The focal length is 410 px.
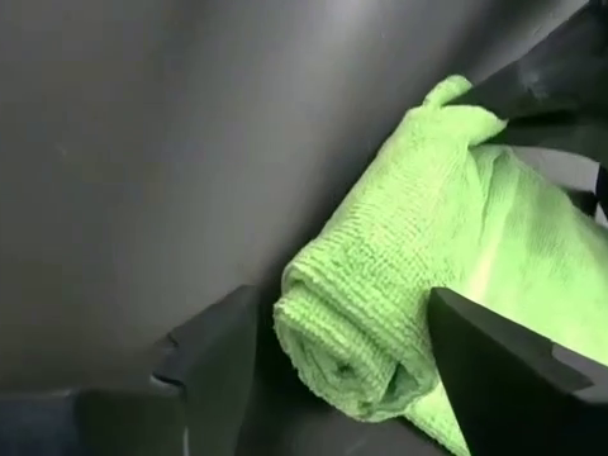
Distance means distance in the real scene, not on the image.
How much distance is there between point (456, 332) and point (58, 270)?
10.5 cm

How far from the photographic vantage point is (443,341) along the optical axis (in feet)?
0.305

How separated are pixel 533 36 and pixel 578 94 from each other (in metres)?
0.145

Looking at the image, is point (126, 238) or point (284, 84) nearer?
point (126, 238)

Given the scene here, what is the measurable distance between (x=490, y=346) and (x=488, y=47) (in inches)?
9.08

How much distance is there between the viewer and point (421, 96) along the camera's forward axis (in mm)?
204

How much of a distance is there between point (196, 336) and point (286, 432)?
65 millimetres

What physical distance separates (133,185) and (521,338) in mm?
115

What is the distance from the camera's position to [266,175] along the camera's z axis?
0.152 metres

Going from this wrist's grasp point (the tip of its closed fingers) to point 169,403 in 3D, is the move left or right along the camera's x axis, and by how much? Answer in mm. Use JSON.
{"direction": "left", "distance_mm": 29}

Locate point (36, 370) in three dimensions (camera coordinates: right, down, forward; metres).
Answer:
(-0.068, 0.036, 0.104)

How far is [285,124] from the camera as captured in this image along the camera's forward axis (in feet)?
0.539

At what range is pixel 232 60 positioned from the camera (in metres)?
0.167

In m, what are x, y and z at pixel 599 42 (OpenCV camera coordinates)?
(0.113, -0.071, 0.154)

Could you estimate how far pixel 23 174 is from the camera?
0.120 metres

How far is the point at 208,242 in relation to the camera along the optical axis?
0.439ft

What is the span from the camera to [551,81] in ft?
0.540

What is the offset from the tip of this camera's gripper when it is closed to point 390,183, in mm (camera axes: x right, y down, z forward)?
(14, -32, 13)

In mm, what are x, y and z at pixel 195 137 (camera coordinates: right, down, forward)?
(-39, -32, 147)

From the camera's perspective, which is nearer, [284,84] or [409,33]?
[284,84]

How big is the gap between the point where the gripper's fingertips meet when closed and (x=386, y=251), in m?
0.017

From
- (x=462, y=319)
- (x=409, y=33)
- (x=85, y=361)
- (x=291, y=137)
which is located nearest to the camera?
(x=462, y=319)

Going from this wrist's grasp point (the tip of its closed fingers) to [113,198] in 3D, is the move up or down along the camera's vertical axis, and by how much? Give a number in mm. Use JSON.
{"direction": "up", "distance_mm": 28}

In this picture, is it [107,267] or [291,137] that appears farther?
[291,137]

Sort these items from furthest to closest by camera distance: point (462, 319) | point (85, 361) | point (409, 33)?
1. point (409, 33)
2. point (85, 361)
3. point (462, 319)

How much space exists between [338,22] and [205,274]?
0.145 metres

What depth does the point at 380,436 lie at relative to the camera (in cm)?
13.1
